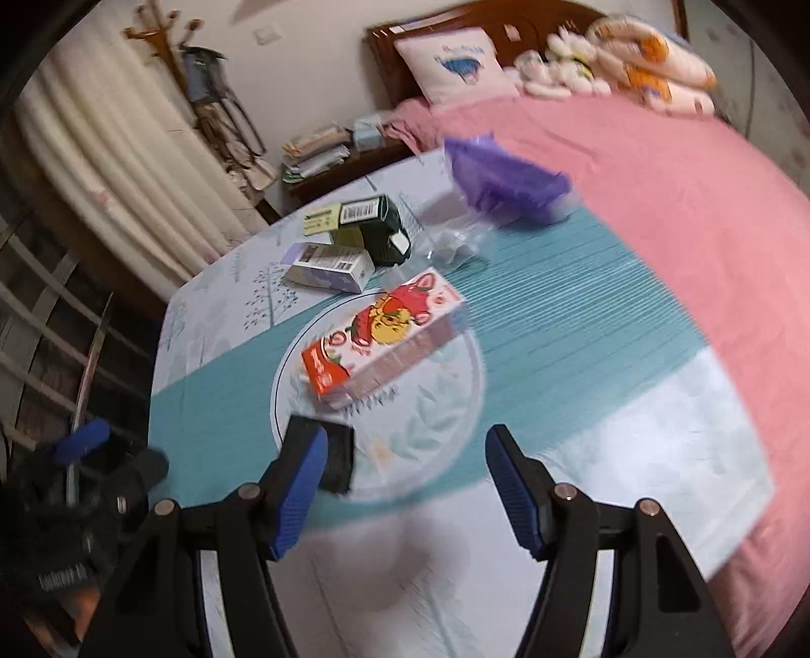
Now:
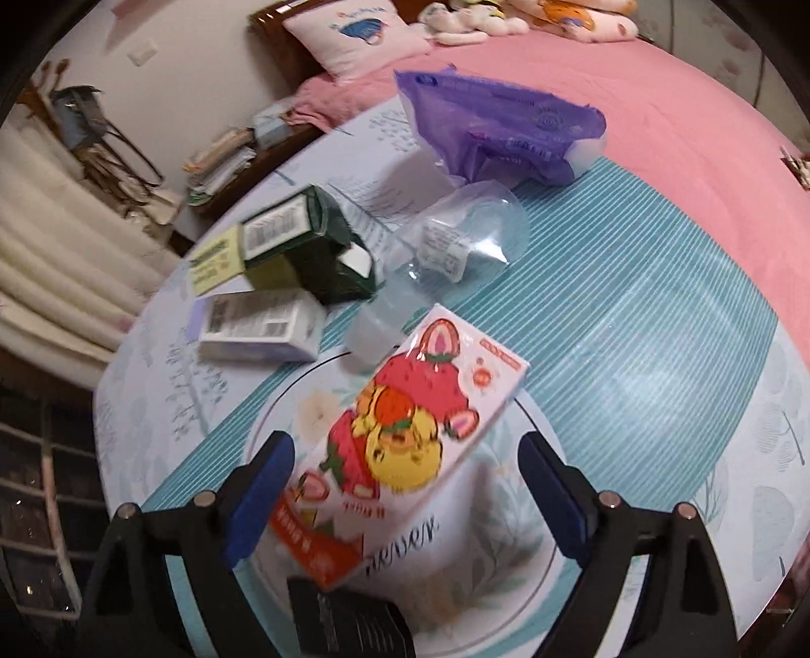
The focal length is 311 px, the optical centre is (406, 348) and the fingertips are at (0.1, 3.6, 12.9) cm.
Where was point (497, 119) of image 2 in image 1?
[501, 177]
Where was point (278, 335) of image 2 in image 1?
[345, 269]
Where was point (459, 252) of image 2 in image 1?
[453, 247]
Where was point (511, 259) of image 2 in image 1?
[491, 261]
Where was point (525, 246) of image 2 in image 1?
[504, 256]
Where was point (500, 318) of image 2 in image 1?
[472, 290]
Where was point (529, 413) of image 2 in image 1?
[470, 341]
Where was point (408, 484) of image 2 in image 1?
[386, 341]
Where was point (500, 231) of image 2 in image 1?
[484, 243]
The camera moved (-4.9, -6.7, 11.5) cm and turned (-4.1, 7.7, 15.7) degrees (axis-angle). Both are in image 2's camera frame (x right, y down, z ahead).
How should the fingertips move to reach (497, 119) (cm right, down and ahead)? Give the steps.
In image 1: (501, 177)
Lens distortion: too large to triangulate
Estimated depth ≈ 15.0 cm
Right of the camera ≈ 5.7 cm
Down from the camera ≈ -14.4 cm
From the fingertips = (right, down, depth) − fingertips = (5.7, -14.4, 15.0) − (0.1, 3.6, 12.9) = (5.6, -18.0, 2.1) cm
Would the fingertips close on that exact spot? no
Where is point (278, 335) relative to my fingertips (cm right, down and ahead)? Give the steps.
In image 1: (345, 269)
Lens distortion: small
Without the rotation = (345, 269) rotated by (4.1, -7.7, -15.7) degrees = (275, 268)
Parallax in y = 268 − 335 = -67 px
Pixels from centre = 268 − 348 = -80 px
Depth = (focal length × move down − pixels from centre × move ahead) ÷ parallax = (311 × (-6.7) − (-80) × 11.5) ÷ (-67) = (-2083.7 − (-920)) ÷ (-67) = -1163.7 ÷ (-67) = 17.4 cm
Right of the camera ≈ -7.6 cm
Down from the camera ≈ -0.8 cm
From the fingertips = (right, down, depth) − fingertips = (-7.6, -0.8, 17.4) − (0.1, 3.6, 12.9) = (-7.7, -4.4, 4.5) cm
Would the fingertips close on that exact spot? no
